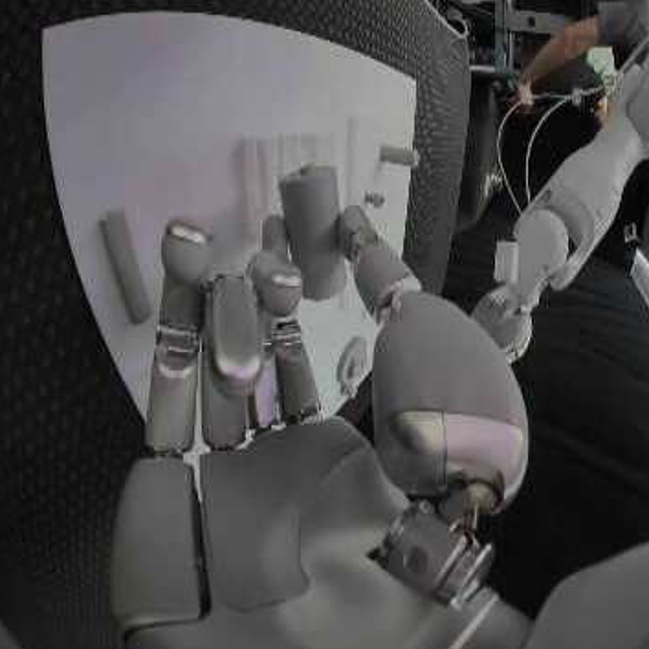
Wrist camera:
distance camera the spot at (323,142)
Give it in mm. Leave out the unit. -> 179
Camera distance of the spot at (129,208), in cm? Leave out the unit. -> 9.9
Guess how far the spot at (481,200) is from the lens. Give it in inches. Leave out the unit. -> 46.5
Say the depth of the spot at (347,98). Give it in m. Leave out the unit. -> 0.180
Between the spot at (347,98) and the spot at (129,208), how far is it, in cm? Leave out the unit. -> 19.0
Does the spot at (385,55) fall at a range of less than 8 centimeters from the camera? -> No
